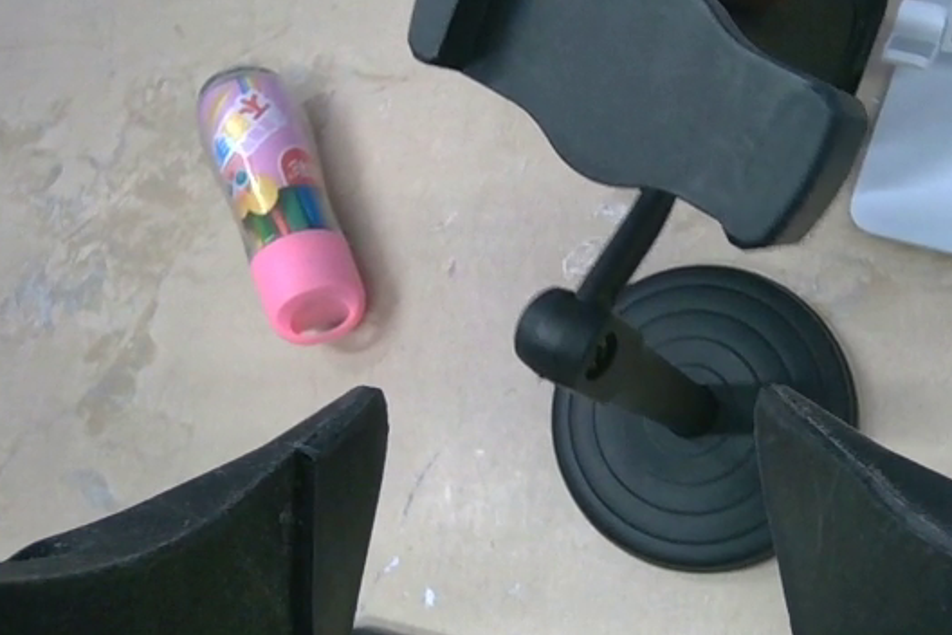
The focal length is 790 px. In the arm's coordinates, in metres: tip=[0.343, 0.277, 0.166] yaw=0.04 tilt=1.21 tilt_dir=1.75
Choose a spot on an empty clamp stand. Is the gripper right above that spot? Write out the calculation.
Empty clamp stand: at (648, 78)
Where the gripper would land: (712, 470)
Error right in the image ≈ 0.024 m, after correcting for the viewing angle (in raw pixels, the point is left of the landing spot)
Error up in the image ≈ 0.048 m
Image right, in the arm's axes = (cos(yaw), sin(yaw)) = (cos(0.04), sin(0.04)) = (0.999, 0.040)
Image up, in the arm's axes = (-sin(yaw), cos(yaw)) = (-0.040, 0.999)
Move = error right × image right + error up × image up = 0.024 × (0.999, 0.040) + 0.048 × (-0.040, 0.999) = (0.022, 0.049) m
Target = tip + move = (0.343, 0.277) + (0.022, 0.049) = (0.365, 0.326) m
Distance to move = √(0.022² + 0.049²) = 0.054 m
Lined up (within 0.02 m)? 0.054 ≥ 0.02, so no
